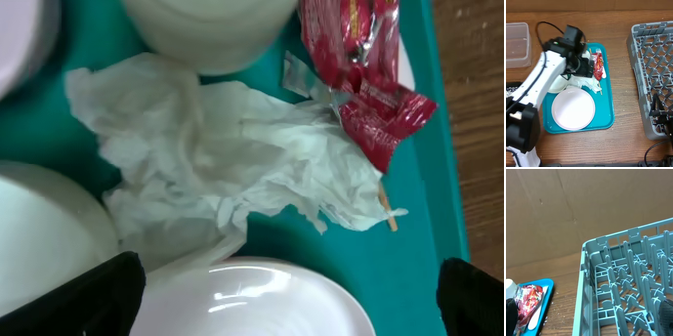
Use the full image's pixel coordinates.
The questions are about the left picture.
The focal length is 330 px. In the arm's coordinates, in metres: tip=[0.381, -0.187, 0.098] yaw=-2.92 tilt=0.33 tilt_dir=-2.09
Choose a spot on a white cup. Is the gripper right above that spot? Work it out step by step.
White cup: pixel (209, 9)
Where the gripper would land: (255, 186)
Offset right in the picture ≈ -0.019 m
Offset up in the picture ≈ 0.072 m
Picture right, in the arm's axes = (cos(yaw), sin(yaw)) = (cos(-2.92), sin(-2.92)) = (-0.976, -0.220)
Picture up, in the arm's axes = (-sin(yaw), cos(yaw)) = (0.220, -0.976)
Move = offset right × picture right + offset up × picture up = -0.019 × (-0.976, -0.220) + 0.072 × (0.220, -0.976) = (0.034, -0.066) m
New position = tip + move = (0.381, -0.187) + (0.034, -0.066) = (0.415, -0.253) m
Distance to move = √(0.034² + (-0.066)²) = 0.074 m
Lined up (within 0.02 m)? 0.074 ≥ 0.02, so no
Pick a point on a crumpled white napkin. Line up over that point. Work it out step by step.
Crumpled white napkin: pixel (219, 152)
Where the gripper would land: (255, 186)
Offset right in the picture ≈ -0.017 m
Offset up in the picture ≈ 0.024 m
Picture right, in the arm's axes = (cos(yaw), sin(yaw)) = (cos(-2.92), sin(-2.92)) = (-0.976, -0.220)
Picture up, in the arm's axes = (-sin(yaw), cos(yaw)) = (0.220, -0.976)
Move = offset right × picture right + offset up × picture up = -0.017 × (-0.976, -0.220) + 0.024 × (0.220, -0.976) = (0.022, -0.020) m
New position = tip + move = (0.381, -0.187) + (0.022, -0.020) = (0.403, -0.207) m
Distance to move = √(0.022² + (-0.020)²) = 0.030 m
Lined up to begin with (within 0.02 m)? 0.030 ≥ 0.02, so no
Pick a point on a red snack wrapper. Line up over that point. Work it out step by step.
Red snack wrapper: pixel (366, 70)
Where the gripper would land: (255, 186)
Offset right in the picture ≈ 0.054 m
Offset up in the picture ≈ 0.058 m
Picture right, in the arm's axes = (cos(yaw), sin(yaw)) = (cos(-2.92), sin(-2.92)) = (-0.976, -0.220)
Picture up, in the arm's axes = (-sin(yaw), cos(yaw)) = (0.220, -0.976)
Move = offset right × picture right + offset up × picture up = 0.054 × (-0.976, -0.220) + 0.058 × (0.220, -0.976) = (-0.040, -0.068) m
New position = tip + move = (0.381, -0.187) + (-0.040, -0.068) = (0.341, -0.255) m
Distance to move = √((-0.040)² + (-0.068)²) = 0.079 m
Lined up to begin with (within 0.02 m)? 0.079 ≥ 0.02, so no
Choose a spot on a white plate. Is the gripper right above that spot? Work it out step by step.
White plate: pixel (261, 300)
Where the gripper would land: (255, 186)
Offset right in the picture ≈ 0.005 m
Offset up in the picture ≈ -0.082 m
Picture right, in the arm's axes = (cos(yaw), sin(yaw)) = (cos(-2.92), sin(-2.92)) = (-0.976, -0.220)
Picture up, in the arm's axes = (-sin(yaw), cos(yaw)) = (0.220, -0.976)
Move = offset right × picture right + offset up × picture up = 0.005 × (-0.976, -0.220) + (-0.082) × (0.220, -0.976) = (-0.023, 0.079) m
New position = tip + move = (0.381, -0.187) + (-0.023, 0.079) = (0.358, -0.108) m
Distance to move = √((-0.023)² + 0.079²) = 0.082 m
Lined up (within 0.02 m)? 0.082 ≥ 0.02, so no
